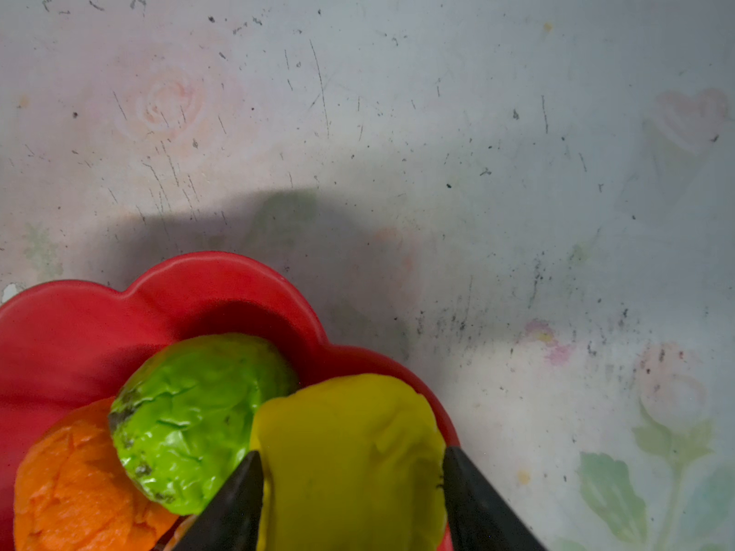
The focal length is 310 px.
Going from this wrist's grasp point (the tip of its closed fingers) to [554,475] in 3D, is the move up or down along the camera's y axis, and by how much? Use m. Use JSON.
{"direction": "down", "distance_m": 0.047}

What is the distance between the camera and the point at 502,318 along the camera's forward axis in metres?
0.17

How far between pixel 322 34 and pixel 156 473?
0.21 metres

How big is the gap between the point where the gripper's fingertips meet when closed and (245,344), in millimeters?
63

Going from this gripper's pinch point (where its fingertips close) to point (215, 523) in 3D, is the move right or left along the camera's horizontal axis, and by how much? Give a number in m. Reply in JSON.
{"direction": "left", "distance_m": 0.026}

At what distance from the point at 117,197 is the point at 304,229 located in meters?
0.11

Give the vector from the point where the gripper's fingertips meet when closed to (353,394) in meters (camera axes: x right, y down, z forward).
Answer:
(0.002, -0.018, 0.007)

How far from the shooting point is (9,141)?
0.17 metres

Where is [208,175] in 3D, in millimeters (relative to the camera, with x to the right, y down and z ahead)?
(-91, -53, 174)

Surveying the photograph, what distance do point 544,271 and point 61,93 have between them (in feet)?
0.96

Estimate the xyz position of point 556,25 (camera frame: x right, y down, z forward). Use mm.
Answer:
(100, -125, 177)

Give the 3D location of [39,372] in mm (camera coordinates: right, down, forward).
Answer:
(-157, 43, 137)

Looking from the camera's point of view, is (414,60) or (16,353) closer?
(16,353)

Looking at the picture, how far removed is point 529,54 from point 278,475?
218 mm

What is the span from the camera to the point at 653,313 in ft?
0.57

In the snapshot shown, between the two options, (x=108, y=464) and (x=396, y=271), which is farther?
(x=396, y=271)

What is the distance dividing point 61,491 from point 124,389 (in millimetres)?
43

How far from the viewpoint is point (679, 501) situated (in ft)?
0.56

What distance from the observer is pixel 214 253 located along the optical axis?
12.0 centimetres

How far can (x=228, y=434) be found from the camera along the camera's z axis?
105 mm

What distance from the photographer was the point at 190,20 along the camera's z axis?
0.18 m

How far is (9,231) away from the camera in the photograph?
0.17 meters

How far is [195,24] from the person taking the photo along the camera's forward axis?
0.579ft

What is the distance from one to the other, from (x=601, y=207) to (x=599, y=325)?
0.193 ft

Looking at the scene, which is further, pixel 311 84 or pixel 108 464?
pixel 311 84
